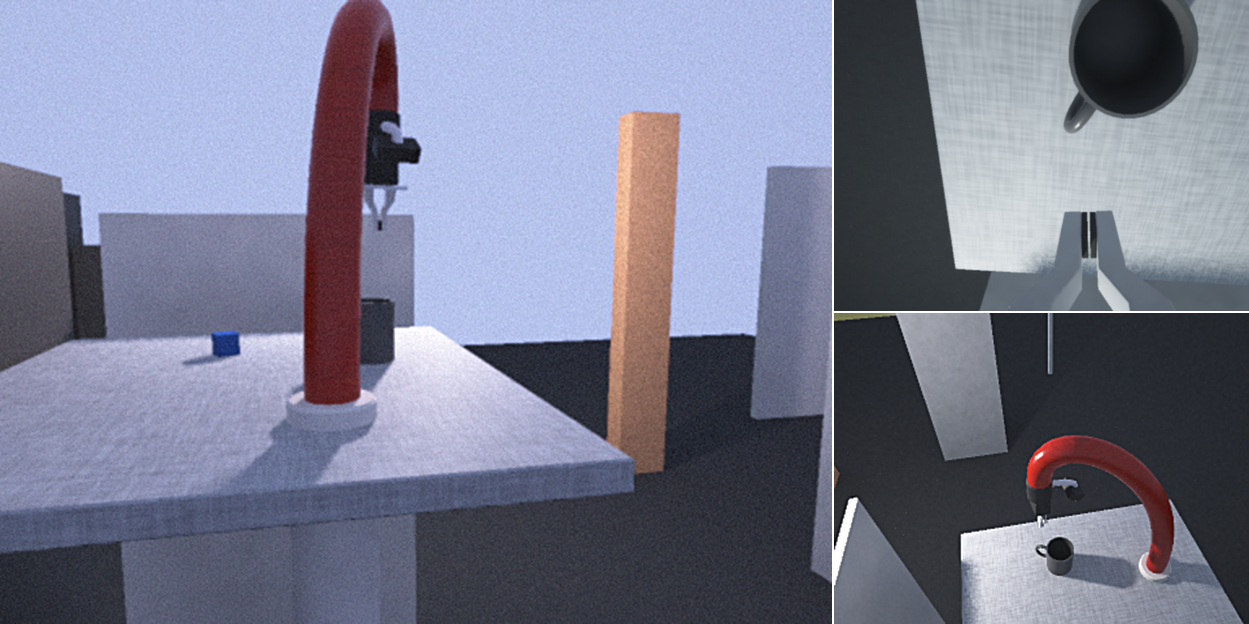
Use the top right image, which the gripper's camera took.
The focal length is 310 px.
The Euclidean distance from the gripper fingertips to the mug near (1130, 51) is 19.4 centimetres.
